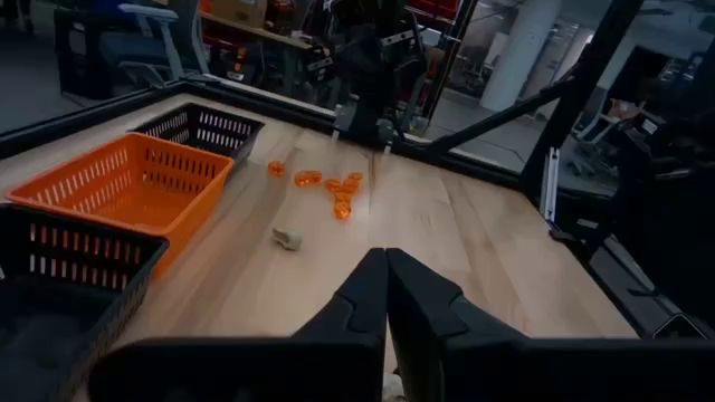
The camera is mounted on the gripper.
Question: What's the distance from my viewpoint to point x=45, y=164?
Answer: Somewhere near 38.3 cm.

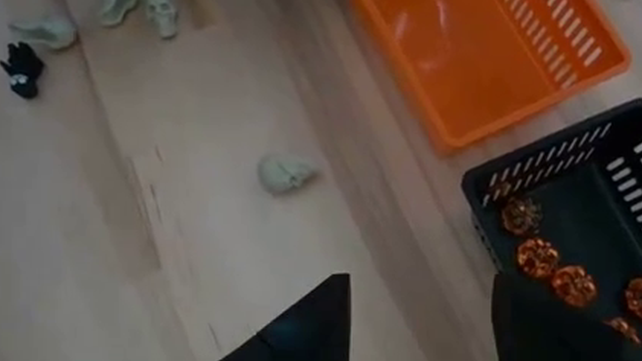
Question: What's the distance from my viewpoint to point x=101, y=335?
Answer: Somewhere near 27.7 cm.

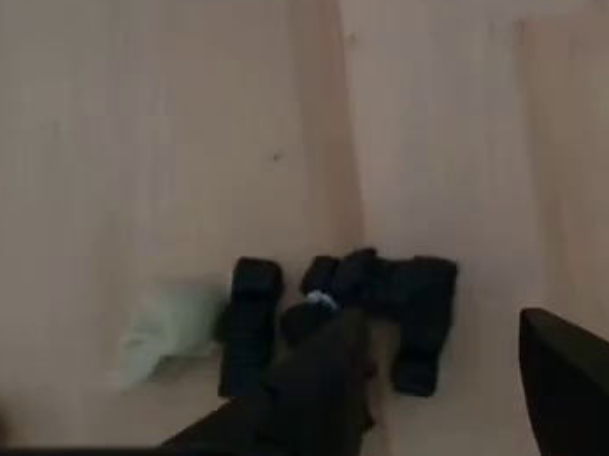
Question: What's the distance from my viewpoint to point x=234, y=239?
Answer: Somewhere near 15.7 cm.

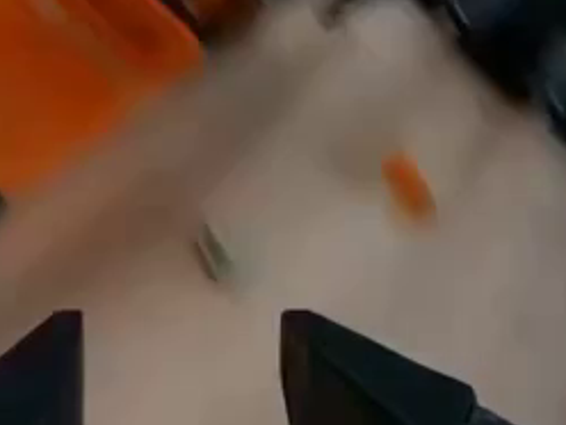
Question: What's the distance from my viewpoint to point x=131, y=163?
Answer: Somewhere near 37.8 cm.

